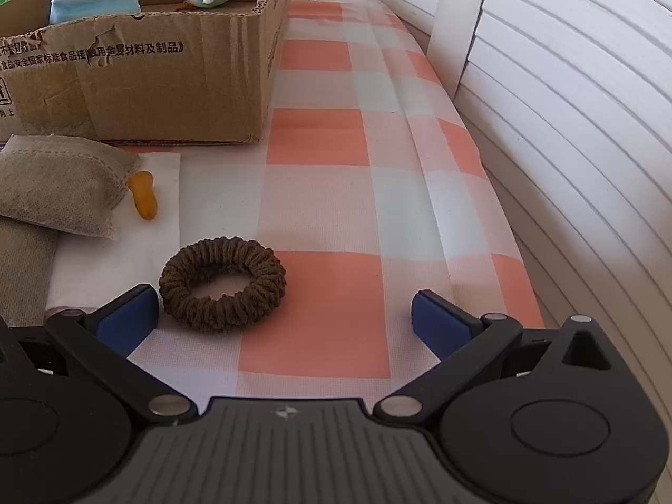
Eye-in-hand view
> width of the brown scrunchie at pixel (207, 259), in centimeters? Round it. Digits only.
5
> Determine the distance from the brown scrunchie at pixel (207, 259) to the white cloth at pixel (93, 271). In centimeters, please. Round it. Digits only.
5
